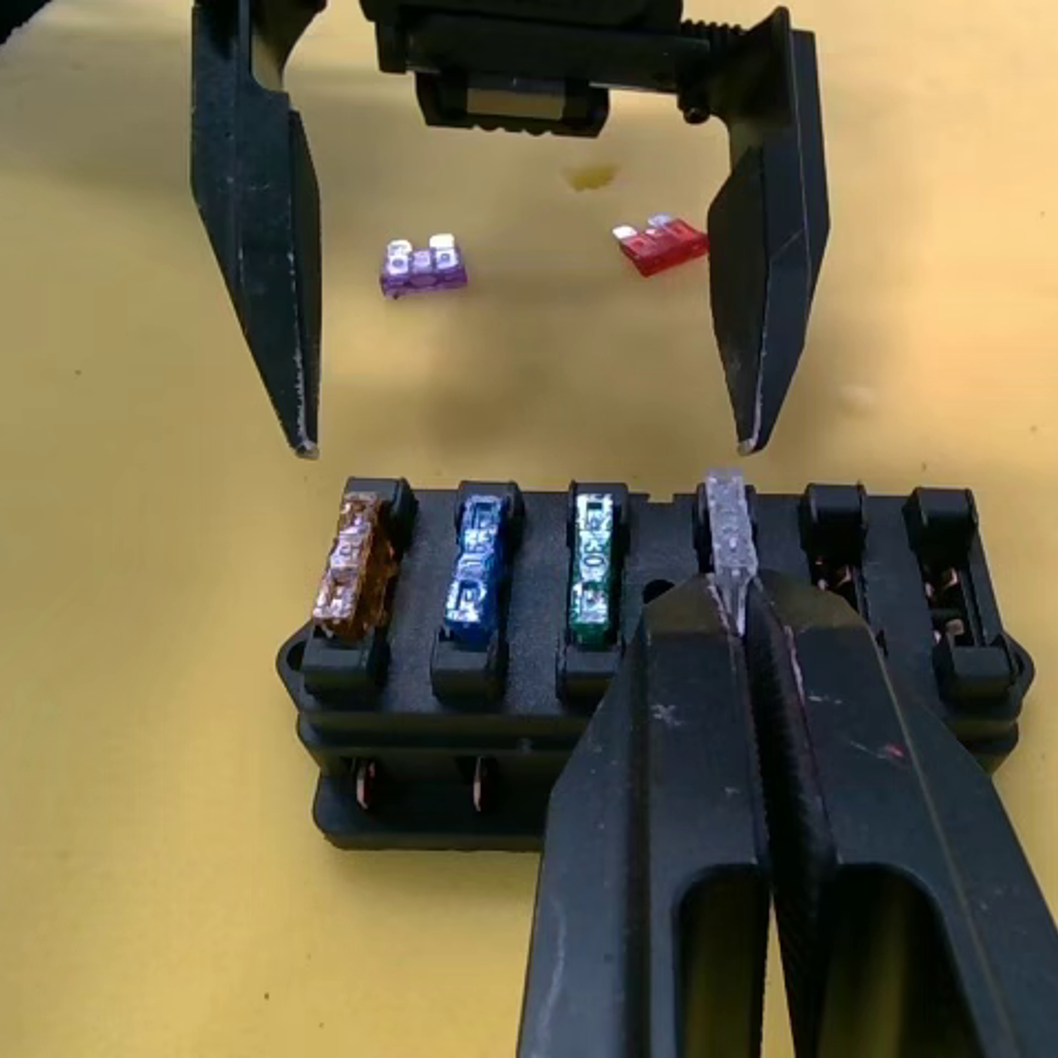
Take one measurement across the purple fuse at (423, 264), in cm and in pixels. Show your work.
Physical span ≈ 1.6 cm
Opposite edges: (383, 271), (459, 259)
Span in the image = sqrt((459 - 383)^2 + (271 - 259)^2) = 77 px
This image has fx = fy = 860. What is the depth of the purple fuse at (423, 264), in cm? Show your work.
Depth = focal length * physical span / span in the image = 860 * 1.6 / 77 = 17.9 cm
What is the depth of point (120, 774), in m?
0.122
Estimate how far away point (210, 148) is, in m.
0.126
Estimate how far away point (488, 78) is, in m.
0.159
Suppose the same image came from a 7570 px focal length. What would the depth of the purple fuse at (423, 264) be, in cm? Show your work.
Depth = focal length * physical span / span in the image = 7570 * 1.6 / 77 = 157.3 cm
